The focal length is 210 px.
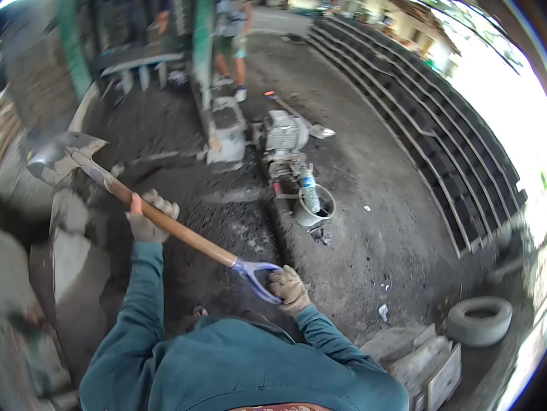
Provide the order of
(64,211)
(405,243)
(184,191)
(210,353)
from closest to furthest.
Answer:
1. (210,353)
2. (64,211)
3. (184,191)
4. (405,243)

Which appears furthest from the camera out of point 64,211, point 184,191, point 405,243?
point 405,243

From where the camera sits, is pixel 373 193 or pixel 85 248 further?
pixel 373 193

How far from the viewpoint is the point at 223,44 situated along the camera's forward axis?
166.1 cm

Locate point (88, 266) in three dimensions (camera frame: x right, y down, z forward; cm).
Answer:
(-104.0, 34.7, 80.9)

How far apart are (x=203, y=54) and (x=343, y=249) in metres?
1.526

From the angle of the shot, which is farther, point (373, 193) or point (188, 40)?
point (373, 193)

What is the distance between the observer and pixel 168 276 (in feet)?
4.357

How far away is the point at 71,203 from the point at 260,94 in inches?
86.34

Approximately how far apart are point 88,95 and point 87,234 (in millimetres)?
857

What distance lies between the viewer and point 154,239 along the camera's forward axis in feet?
1.437

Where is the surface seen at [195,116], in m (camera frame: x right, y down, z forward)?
(-0.316, -0.370, 0.770)

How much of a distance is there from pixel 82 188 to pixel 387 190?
8.825 feet

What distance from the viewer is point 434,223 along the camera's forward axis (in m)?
1.859

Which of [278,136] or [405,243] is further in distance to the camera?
[405,243]

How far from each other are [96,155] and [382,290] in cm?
188.8

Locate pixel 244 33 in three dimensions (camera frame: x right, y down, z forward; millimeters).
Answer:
(-247, -1769, 1610)

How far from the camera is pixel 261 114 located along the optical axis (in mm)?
2039

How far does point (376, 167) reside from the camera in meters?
1.987

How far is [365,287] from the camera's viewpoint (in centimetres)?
134.1

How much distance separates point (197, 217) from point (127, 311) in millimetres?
1225

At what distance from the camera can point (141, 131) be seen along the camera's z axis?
663mm

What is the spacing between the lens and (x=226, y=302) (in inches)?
49.62
